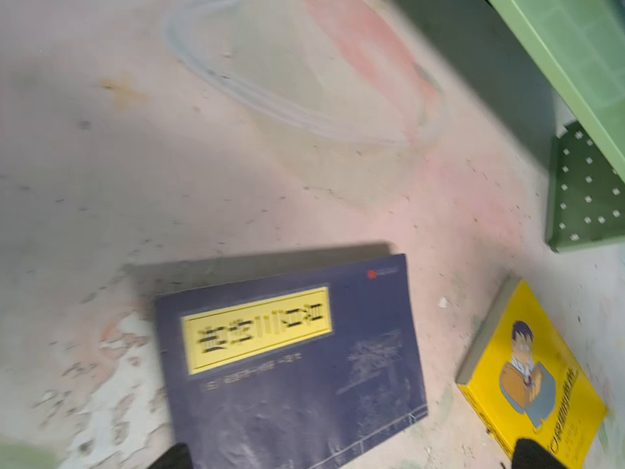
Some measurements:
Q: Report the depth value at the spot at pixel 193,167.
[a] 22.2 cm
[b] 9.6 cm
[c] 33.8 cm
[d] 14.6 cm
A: a
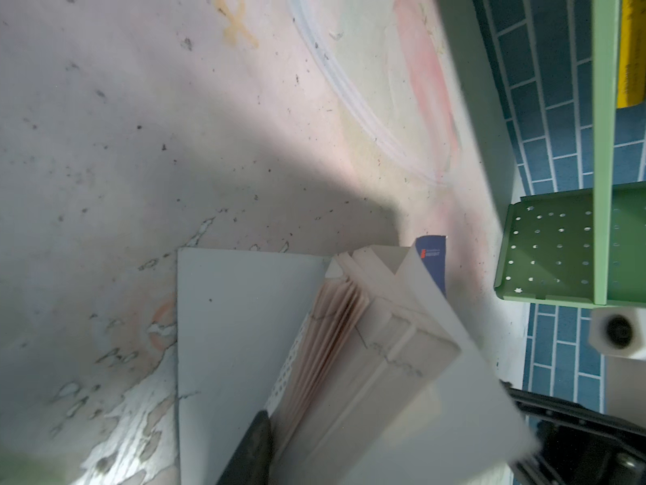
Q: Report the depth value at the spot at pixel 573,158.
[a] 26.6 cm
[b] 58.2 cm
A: b
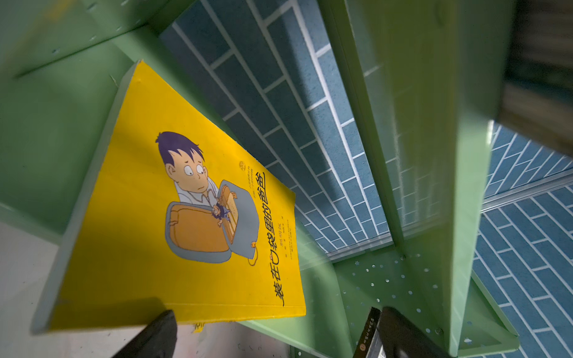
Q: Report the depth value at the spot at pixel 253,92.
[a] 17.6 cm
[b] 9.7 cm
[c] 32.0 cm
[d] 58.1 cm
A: c
